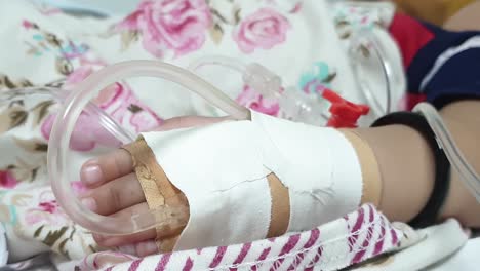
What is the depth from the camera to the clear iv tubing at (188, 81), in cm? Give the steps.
Edges: (190, 71), (67, 214)
Actual size across the view ≈ 6.2 cm
Size in the image = sqrt((190 - 67)^2 + (214 - 71)^2) = 189 px
Focal length ≈ 1110 px
Depth = focal length * actual size / size in the image = 1110 * 6.2 / 189 = 36.4 cm
